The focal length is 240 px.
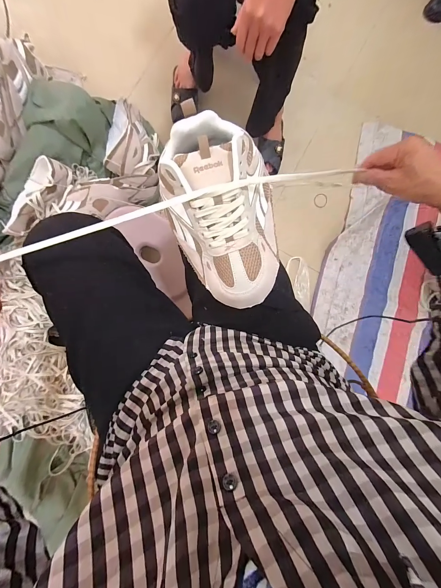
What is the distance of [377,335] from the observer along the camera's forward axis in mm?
796

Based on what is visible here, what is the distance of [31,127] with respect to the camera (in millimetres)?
660

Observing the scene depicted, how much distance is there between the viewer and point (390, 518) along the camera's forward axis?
148 millimetres

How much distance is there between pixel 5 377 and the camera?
691mm

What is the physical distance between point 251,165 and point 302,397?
0.269 m

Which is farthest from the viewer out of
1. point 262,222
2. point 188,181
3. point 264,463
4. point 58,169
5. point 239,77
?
point 239,77

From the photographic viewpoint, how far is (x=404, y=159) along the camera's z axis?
288 mm

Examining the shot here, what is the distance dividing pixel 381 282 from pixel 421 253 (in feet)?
1.810

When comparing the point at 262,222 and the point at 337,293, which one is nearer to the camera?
the point at 262,222

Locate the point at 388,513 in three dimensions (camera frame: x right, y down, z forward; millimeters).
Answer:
(105, 137, 150)

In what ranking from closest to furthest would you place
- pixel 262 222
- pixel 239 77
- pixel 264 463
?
pixel 264 463
pixel 262 222
pixel 239 77

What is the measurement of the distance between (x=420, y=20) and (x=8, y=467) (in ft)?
6.624

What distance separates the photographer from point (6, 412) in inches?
25.92

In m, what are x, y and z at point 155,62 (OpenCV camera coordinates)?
(-0.207, -0.741, 0.767)

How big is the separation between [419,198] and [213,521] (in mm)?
391

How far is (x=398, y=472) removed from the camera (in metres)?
0.174

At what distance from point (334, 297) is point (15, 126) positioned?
1085mm

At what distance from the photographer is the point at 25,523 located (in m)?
0.267

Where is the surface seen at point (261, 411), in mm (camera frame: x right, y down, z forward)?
(38, 109, 222)

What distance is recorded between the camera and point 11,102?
660 mm

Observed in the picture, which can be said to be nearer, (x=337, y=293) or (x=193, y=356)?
(x=193, y=356)

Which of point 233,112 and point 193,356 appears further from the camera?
point 233,112

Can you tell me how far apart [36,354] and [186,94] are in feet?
2.995
